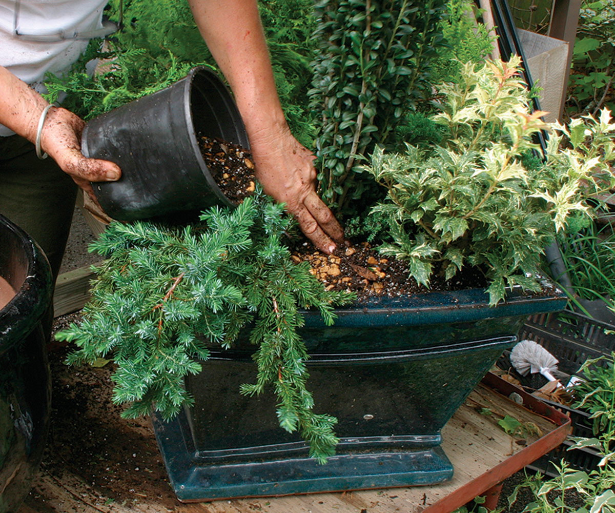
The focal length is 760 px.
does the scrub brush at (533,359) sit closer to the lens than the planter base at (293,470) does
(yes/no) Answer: No.
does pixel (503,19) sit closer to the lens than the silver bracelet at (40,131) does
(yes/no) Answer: No.
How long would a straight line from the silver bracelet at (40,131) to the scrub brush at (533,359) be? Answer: 854 millimeters.
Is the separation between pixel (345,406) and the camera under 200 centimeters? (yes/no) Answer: Yes.
